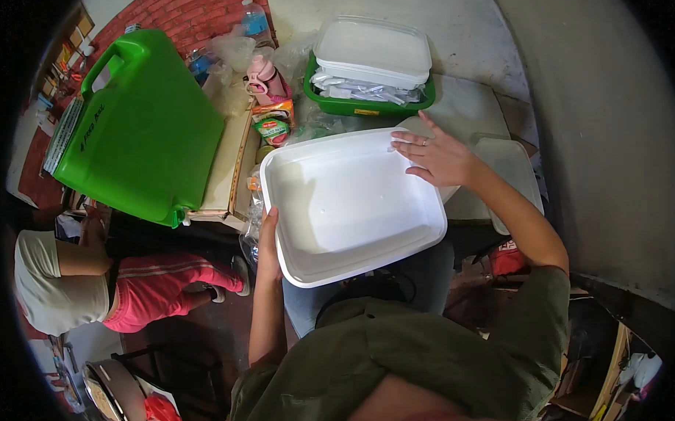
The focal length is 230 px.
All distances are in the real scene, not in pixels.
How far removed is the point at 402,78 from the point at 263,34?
46.8cm

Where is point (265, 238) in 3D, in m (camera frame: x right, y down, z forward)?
(-0.109, 0.042, 0.330)

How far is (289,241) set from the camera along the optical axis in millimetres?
398

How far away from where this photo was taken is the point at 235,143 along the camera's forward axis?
1.770 feet

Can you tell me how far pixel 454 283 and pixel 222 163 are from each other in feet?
4.62

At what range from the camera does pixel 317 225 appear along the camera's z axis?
40.7cm

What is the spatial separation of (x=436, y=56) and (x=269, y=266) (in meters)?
0.88

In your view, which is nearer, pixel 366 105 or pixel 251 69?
pixel 251 69

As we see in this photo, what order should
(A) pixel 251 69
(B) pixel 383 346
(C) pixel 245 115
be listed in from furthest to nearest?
(C) pixel 245 115 > (A) pixel 251 69 > (B) pixel 383 346

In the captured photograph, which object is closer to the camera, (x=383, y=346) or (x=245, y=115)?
(x=383, y=346)

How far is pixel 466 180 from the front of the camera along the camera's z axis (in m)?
0.33

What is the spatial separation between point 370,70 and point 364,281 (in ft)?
1.72

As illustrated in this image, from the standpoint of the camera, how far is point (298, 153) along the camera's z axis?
1.325ft

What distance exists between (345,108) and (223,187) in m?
0.41

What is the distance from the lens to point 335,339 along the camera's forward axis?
0.26 m

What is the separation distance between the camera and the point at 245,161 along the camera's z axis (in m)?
0.56

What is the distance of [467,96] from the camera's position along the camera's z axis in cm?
69.3

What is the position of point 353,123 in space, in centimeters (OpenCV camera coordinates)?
(4.6, -26.9, 66.2)

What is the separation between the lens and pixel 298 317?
579 mm

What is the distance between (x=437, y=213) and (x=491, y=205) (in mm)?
113

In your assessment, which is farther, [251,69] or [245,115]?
[245,115]

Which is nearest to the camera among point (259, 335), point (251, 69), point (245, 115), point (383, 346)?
point (383, 346)

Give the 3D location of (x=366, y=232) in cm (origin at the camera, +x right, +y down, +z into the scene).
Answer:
(5.3, 4.1, 41.6)
